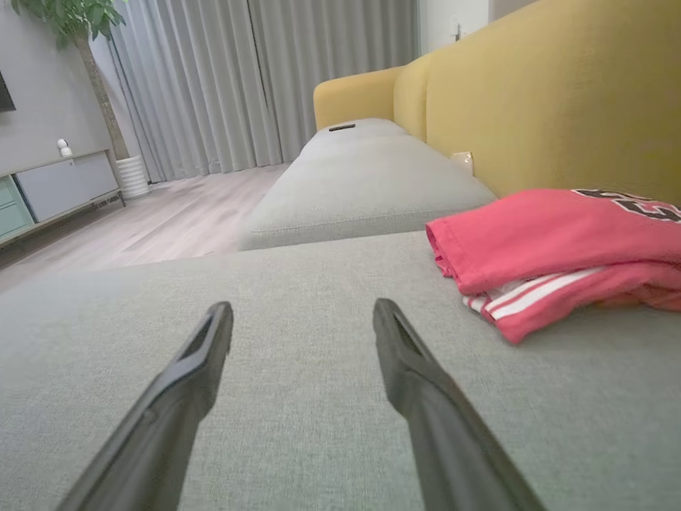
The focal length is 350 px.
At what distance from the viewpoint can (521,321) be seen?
24.9cm

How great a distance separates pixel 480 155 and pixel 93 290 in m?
0.874

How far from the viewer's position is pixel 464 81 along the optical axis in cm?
103.2

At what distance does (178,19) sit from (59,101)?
1.421 metres

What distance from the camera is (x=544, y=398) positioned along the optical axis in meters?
0.212

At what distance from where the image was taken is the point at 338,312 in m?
0.303

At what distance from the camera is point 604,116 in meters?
0.557

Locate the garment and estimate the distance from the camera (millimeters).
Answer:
(582, 249), 268 millimeters

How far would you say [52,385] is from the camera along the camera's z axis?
257 mm

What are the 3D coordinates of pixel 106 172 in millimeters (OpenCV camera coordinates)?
(-1924, -695, 2706)

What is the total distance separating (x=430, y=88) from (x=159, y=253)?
1.434 metres

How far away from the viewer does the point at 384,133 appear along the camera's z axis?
1694 mm

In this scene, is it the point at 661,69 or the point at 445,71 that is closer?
the point at 661,69

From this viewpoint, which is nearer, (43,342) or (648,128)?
(43,342)

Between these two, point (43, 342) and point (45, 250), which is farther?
point (45, 250)

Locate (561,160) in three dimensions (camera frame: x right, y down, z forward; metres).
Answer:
(0.347, -0.150, 0.603)

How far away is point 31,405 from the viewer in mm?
238

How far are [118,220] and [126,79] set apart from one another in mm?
2028
